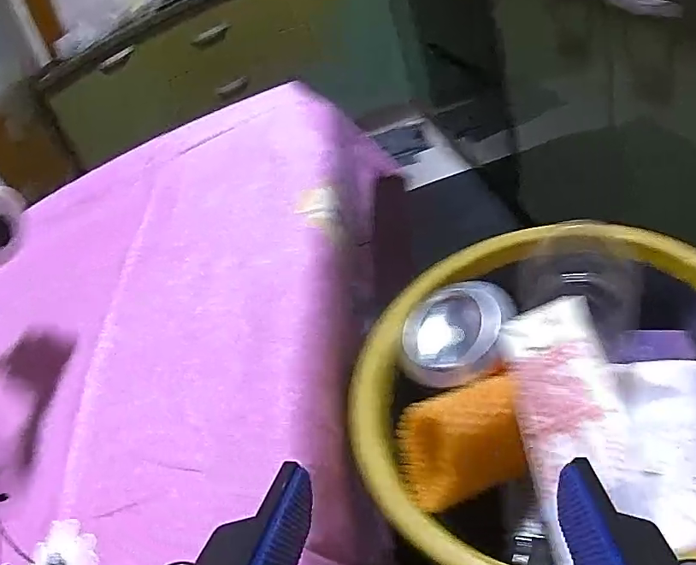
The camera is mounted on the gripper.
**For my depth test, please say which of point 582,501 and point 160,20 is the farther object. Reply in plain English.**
Of point 582,501 and point 160,20, the more distant from the viewpoint is point 160,20.

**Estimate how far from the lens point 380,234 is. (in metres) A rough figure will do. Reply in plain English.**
The photo places point 380,234 at a depth of 0.49m.

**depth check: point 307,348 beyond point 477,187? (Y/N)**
N

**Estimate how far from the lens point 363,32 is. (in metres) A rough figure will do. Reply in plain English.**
The camera sees point 363,32 at a depth of 1.79m.

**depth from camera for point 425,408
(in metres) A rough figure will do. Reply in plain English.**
The depth of point 425,408 is 0.23m.

